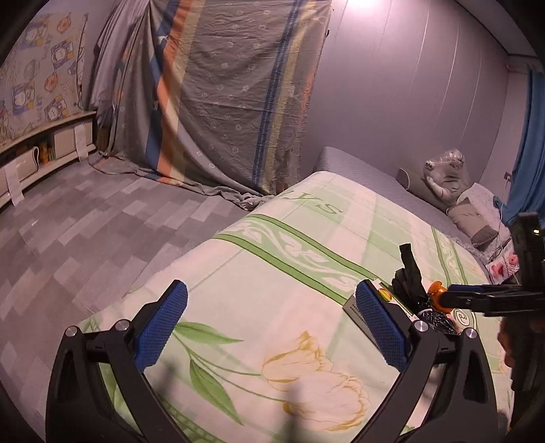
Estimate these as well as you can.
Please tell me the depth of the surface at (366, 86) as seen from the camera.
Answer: roughly 56.2 in
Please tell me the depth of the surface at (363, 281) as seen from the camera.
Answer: roughly 4.1 in
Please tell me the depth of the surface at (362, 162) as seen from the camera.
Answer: roughly 67.2 in
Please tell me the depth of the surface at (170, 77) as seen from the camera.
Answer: roughly 44.6 in
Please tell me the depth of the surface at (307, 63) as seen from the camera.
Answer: roughly 41.2 in
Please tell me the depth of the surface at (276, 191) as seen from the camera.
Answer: roughly 59.9 in
